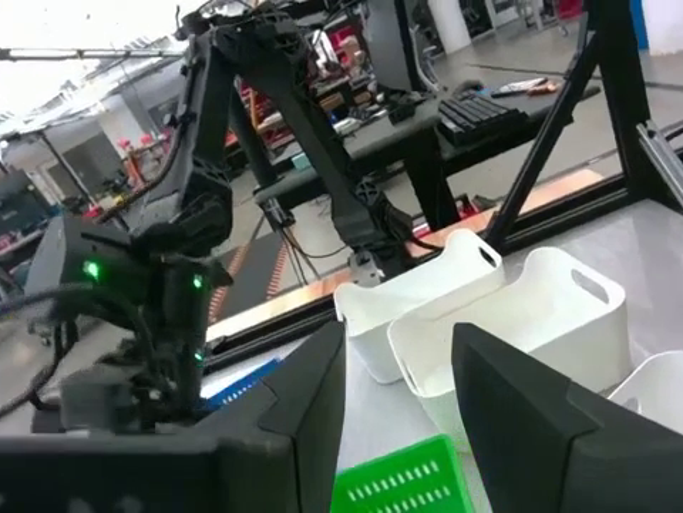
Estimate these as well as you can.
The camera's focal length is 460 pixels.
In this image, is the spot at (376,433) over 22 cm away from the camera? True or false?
true
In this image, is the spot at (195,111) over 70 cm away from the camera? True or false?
false
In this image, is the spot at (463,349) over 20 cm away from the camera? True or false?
false
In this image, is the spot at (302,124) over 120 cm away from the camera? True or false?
false
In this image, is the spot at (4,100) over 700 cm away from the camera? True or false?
false
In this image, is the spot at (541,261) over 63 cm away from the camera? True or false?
false
